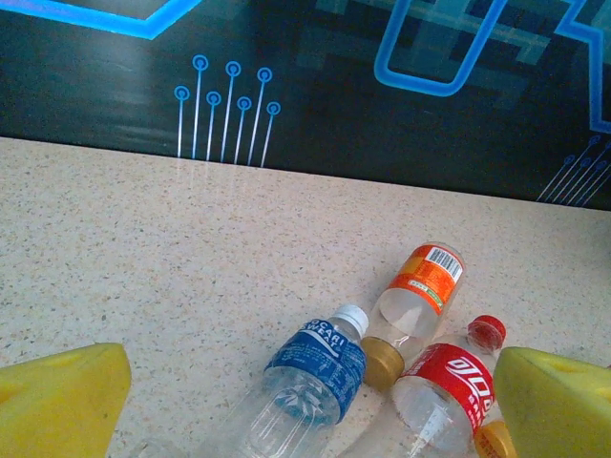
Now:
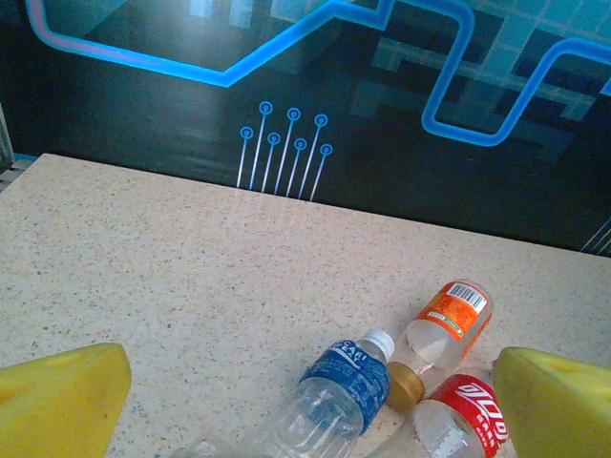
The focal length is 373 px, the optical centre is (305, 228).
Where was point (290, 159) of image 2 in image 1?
[235, 121]
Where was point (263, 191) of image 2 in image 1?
[207, 159]
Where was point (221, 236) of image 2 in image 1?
[161, 211]
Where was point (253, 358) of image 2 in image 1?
[205, 343]
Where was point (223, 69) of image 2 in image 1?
[145, 16]
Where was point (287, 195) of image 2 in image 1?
[235, 162]
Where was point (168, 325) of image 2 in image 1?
[102, 317]
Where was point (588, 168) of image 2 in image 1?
[543, 115]
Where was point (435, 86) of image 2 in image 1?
[387, 30]
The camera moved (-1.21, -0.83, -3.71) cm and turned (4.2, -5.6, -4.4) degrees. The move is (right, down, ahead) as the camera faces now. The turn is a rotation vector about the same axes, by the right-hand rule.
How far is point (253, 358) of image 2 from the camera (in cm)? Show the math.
Match in image 1: (205, 343)
Lens distortion: small
Corrected for the turn = (205, 343) rotated by (-4.2, 5.6, 4.4) degrees = (232, 364)
Shift in x = 232 - 253 = -21 px
Pixels from centre = 232 - 305 = -73 px
Depth = (focal length * move right - pixels from centre * move ahead) / shift = (373 * (-1.21) - (-73) * (-3.71)) / (-21) = (-451.33 - 270.83) / (-21) = -722.16 / (-21) = 34.4 cm
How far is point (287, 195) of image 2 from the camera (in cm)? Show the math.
Match in image 1: (235, 162)
Lens distortion: small
Corrected for the turn = (235, 162) rotated by (-4.2, 5.6, 4.4) degrees = (277, 187)
Shift in x = 277 - 287 = -10 px
Pixels from centre = 277 - 305 = -28 px
Depth = (focal length * move right - pixels from centre * move ahead) / shift = (373 * (-1.21) - (-28) * (-3.71)) / (-10) = (-451.33 - 103.88) / (-10) = -555.21 / (-10) = 55.5 cm
